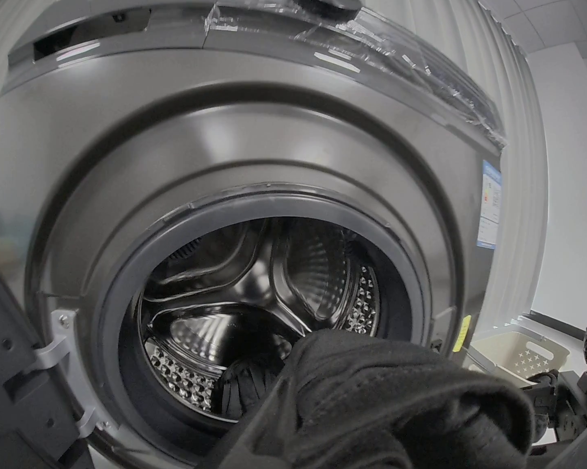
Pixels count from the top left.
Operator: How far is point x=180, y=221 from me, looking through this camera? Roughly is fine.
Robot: ~0.12 m
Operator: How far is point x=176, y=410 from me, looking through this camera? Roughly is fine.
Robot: ~0.18 m
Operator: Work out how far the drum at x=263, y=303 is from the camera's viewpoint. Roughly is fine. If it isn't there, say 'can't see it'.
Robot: ~0.44 m
